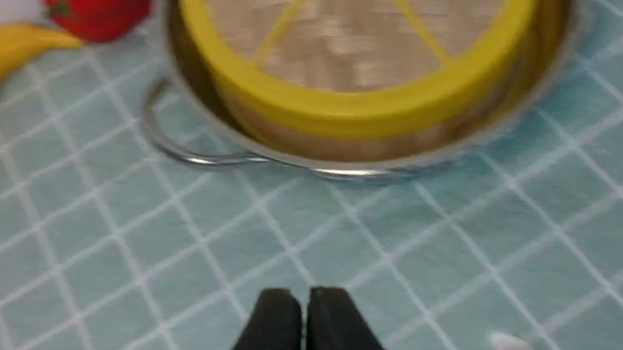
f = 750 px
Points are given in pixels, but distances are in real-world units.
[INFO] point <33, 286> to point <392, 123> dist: 261 millimetres
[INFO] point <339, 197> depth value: 477 millimetres
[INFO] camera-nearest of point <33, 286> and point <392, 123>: point <392, 123>
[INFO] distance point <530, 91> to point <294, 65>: 130 millimetres
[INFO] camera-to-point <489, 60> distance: 400 millimetres
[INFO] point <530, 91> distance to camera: 413 millimetres
